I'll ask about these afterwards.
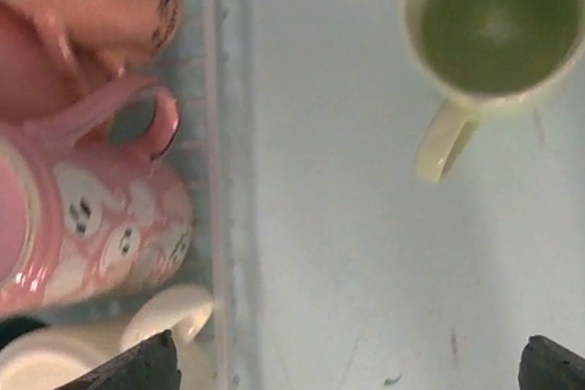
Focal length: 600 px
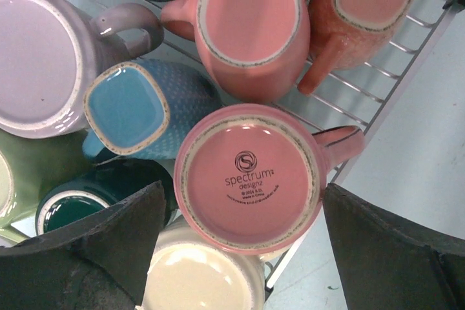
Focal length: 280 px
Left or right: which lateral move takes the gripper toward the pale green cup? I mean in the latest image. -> left
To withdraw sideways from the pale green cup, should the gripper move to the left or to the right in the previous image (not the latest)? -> left
